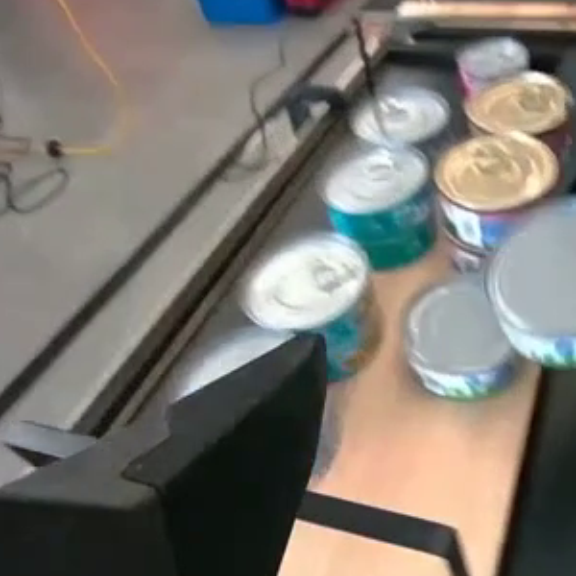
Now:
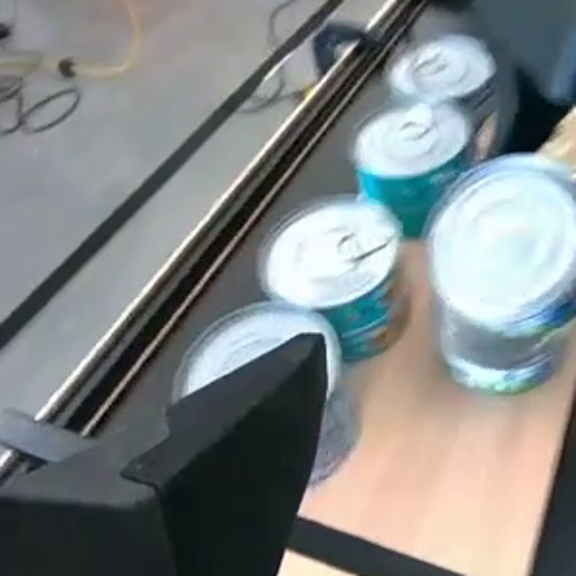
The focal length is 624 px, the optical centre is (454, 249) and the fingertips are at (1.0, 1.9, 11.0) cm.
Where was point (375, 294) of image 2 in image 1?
[348, 318]
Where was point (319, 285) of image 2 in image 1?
[298, 311]
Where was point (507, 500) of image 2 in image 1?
[477, 491]
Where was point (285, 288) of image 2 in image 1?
[268, 315]
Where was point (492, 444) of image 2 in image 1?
[461, 444]
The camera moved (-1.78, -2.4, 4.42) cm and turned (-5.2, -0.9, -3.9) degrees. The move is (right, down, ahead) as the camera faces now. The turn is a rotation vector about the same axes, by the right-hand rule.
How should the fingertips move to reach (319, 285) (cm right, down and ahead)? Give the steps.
In image 1: (298, 311)
Lens distortion: small
Corrected for the turn = (298, 311) rotated by (5.2, 0.9, 3.9) degrees = (307, 244)
Shift in y = 244 − 285 = -41 px
Pixels from centre = 244 − 249 = -5 px
Depth = (focal length × move down − pixels from centre × move ahead) ÷ shift = (624 × (-2.4) − (-5) × 4.42) ÷ (-41) = (-1497.6 − (-22.1)) ÷ (-41) = -1475.5 ÷ (-41) = 36.0 cm
Right of the camera = (x − centre x) × depth ÷ focal length = (319 − 454) × 36.0 ÷ 624 = -7.8 cm
Down from the camera = (y − centre y) × depth ÷ focal length = (285 − 249) × 36.0 ÷ 624 = 2.1 cm
Offset = (right, down, depth) − fingertips = (-7.8, 2.1, 36.0) − (1.0, 1.9, 11.0) = (-8.8, 0.2, 25.0) cm
Is that point where the fingertips would close? no
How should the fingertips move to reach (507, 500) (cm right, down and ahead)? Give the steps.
In image 1: (477, 491)
Lens distortion: small
Corrected for the turn = (477, 491) rotated by (5.2, 0.9, 3.9) degrees = (472, 429)
Shift in y = 429 − 500 = -71 px
Pixels from centre = 429 − 249 = 180 px
Depth = (focal length × move down − pixels from centre × move ahead) ÷ shift = (624 × (-2.4) − 180 × 4.42) ÷ (-71) = (-1497.6 − 795.6) ÷ (-71) = -2293.2 ÷ (-71) = 32.3 cm
Right of the camera = (x − centre x) × depth ÷ focal length = (507 − 454) × 32.3 ÷ 624 = 2.7 cm
Down from the camera = (y − centre y) × depth ÷ focal length = (500 − 249) × 32.3 ÷ 624 = 13.0 cm
Offset = (right, down, depth) − fingertips = (2.7, 13.0, 32.3) − (1.0, 1.9, 11.0) = (1.7, 11.1, 21.3) cm
Is that point where the fingertips would close? no
